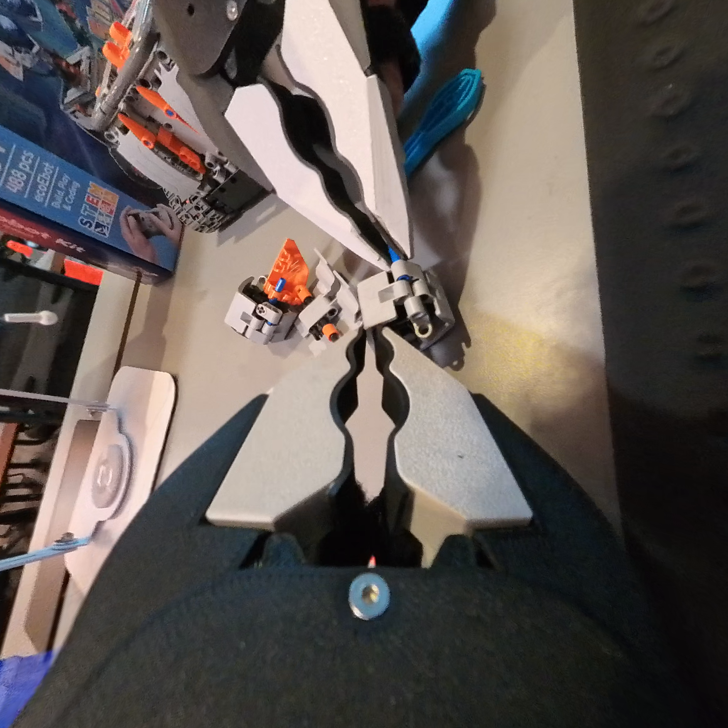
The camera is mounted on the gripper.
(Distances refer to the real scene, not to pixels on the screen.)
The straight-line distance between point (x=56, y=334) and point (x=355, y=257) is 146.8 centimeters.
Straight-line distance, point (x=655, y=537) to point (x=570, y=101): 18.3 centimeters.
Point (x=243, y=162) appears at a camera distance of 15.5 centimeters.
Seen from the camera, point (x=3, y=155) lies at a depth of 28.2 centimeters.
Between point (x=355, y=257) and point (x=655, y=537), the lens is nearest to point (x=655, y=537).
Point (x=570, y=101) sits 15.4 centimeters from the camera.
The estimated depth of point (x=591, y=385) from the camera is 12.6 centimeters.
